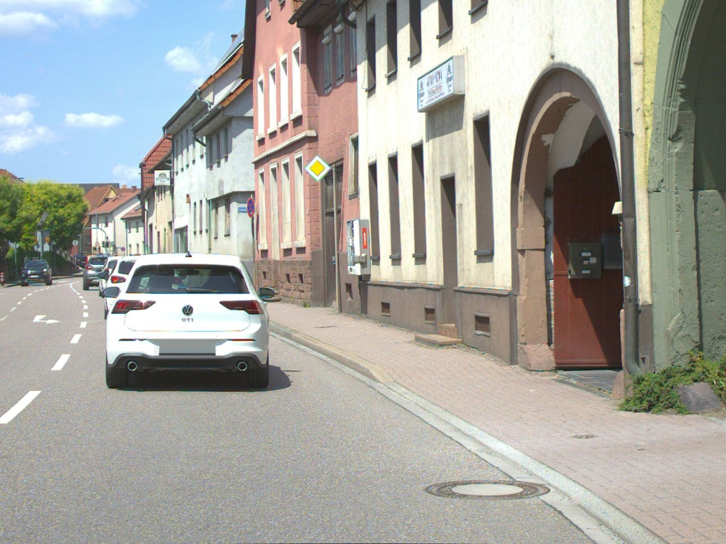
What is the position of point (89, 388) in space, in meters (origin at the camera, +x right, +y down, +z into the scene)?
(-2.90, 1.23, 16.42)

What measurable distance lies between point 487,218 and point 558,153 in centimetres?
287

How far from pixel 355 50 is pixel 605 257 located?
1683 centimetres

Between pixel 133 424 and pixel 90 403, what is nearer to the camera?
pixel 133 424

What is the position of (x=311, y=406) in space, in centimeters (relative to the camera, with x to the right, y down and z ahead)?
(-49, 127, 1478)

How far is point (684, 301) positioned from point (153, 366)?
18.0ft

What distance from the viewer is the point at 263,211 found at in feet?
149

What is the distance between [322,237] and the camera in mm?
36984

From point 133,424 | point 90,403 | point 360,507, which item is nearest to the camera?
point 360,507

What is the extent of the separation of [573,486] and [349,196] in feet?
74.0

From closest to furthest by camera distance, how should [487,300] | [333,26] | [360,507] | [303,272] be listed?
[360,507], [487,300], [333,26], [303,272]

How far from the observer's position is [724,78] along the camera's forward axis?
506 inches

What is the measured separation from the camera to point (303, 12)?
39.3 meters

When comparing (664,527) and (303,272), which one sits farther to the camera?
(303,272)

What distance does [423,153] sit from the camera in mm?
24336

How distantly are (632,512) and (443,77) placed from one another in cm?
1378

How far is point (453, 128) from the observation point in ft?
72.2

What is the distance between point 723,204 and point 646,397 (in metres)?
1.77

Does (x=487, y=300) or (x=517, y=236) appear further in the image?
(x=487, y=300)

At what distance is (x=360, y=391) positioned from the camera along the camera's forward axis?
16371 mm

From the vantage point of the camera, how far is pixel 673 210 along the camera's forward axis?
1326cm

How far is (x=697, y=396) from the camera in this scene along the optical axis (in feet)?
42.1

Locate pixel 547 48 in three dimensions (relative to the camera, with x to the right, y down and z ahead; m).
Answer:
(2.00, -2.41, 16.86)
